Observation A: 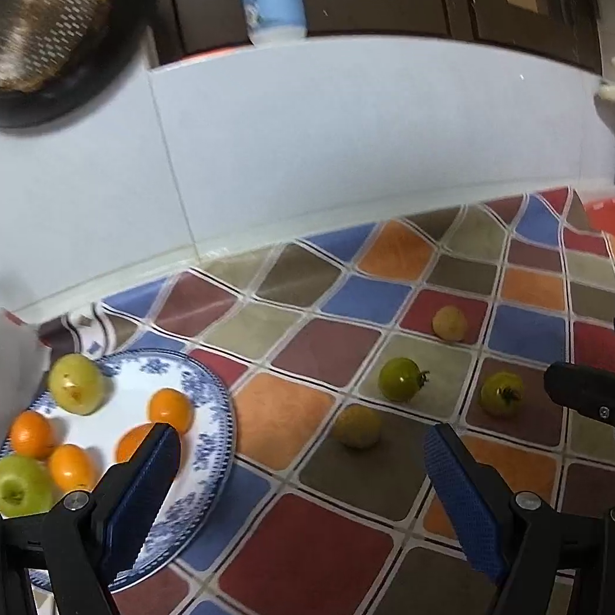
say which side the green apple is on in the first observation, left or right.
left
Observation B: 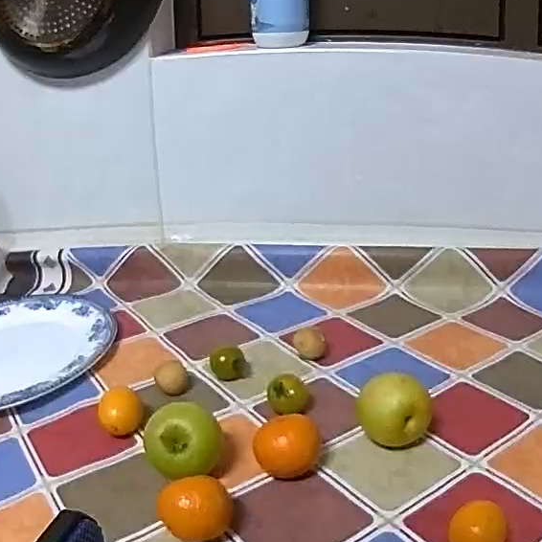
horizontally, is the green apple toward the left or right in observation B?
right
